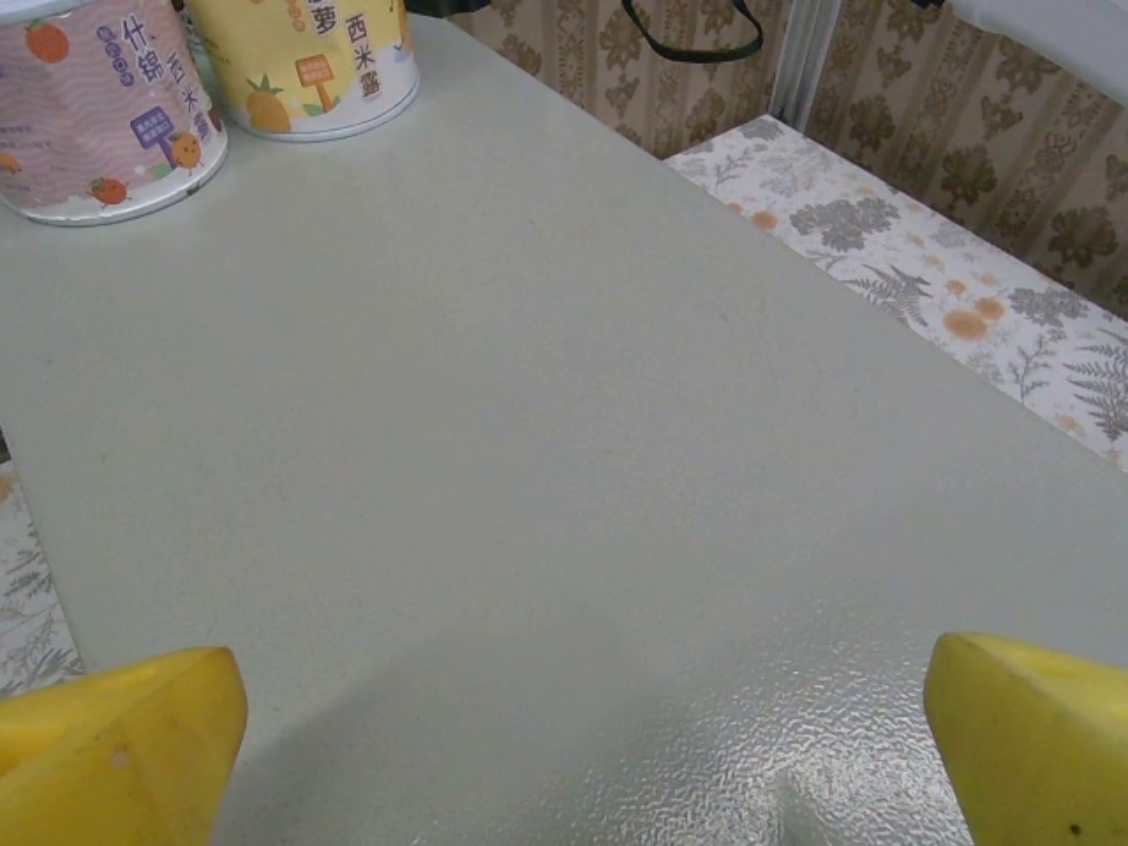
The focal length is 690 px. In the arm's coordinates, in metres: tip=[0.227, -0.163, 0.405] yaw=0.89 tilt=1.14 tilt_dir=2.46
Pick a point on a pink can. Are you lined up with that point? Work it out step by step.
Pink can: at (106, 106)
Where the gripper would land if lowered straight down: (582, 753)
Gap right in the picture ~ -0.137 m
Gap up in the picture ~ 0.166 m
Picture right, in the arm's axes = (cos(yaw), sin(yaw)) = (cos(0.89), sin(0.89)) = (0.629, 0.777)
Picture up, in the arm's axes = (-sin(yaw), cos(yaw)) = (-0.777, 0.629)
Move = gap right * picture right + gap up * picture up = -0.137 * (0.629, 0.777) + 0.166 * (-0.777, 0.629) = (-0.215, -0.002) m
Target = tip + move = (0.227, -0.163) + (-0.215, -0.002) = (0.012, -0.165) m
Length of the move = sqrt((-0.215)**2 + (-0.002)**2) = 0.215 m
Lined up (within 0.02 m)? 0.215 >= 0.02, so no
